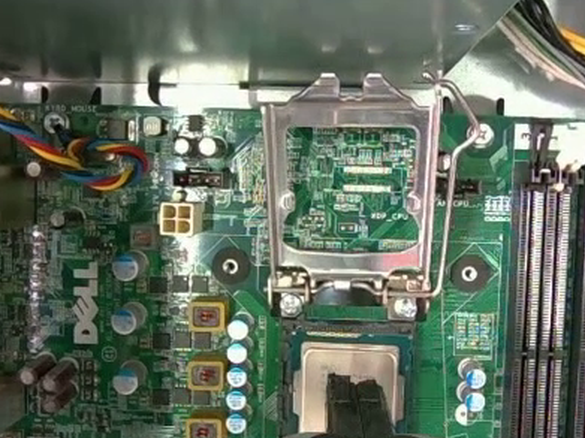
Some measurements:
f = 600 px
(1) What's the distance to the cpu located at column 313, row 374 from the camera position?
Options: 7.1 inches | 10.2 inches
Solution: 7.1 inches
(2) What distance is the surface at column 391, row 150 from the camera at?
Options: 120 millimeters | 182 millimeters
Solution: 182 millimeters
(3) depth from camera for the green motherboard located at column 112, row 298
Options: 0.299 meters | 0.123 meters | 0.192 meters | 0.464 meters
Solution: 0.192 meters
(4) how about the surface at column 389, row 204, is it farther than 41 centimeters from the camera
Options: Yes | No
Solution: No
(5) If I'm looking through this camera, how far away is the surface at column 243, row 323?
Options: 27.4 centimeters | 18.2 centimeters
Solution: 18.2 centimeters
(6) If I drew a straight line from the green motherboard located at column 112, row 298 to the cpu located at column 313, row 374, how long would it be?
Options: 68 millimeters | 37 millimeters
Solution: 68 millimeters
